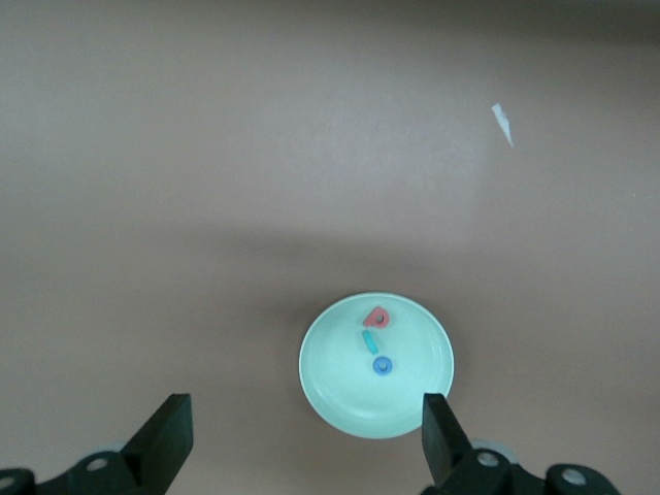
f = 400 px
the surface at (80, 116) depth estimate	50.7 cm.
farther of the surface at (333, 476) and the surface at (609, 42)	The surface at (333, 476).
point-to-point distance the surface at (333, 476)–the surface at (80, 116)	59.4 cm.
